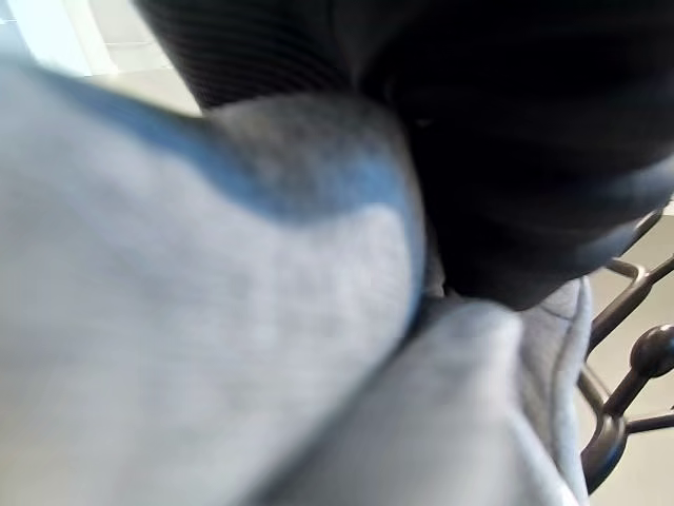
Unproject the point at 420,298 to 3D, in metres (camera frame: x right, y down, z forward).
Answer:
(0.017, 0.006, 0.073)

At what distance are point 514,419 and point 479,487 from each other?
1.6cm

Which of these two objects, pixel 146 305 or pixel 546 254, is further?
pixel 546 254

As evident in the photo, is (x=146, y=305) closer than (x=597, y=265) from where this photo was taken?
Yes

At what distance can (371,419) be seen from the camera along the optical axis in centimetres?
6.3

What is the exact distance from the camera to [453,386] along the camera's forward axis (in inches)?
2.66

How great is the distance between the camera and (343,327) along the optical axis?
0.061 m

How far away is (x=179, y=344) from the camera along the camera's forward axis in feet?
0.166

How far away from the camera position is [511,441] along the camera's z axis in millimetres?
69

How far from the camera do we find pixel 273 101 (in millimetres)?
59

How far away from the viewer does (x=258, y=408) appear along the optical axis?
5.5 centimetres

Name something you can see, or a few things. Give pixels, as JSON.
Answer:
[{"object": "cloth", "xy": [211, 317]}]

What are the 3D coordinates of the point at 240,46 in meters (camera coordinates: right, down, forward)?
(-0.021, -0.045, 0.067)

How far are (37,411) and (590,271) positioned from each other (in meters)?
0.100

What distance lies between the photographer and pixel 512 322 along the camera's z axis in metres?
0.077

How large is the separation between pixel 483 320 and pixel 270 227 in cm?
5.2
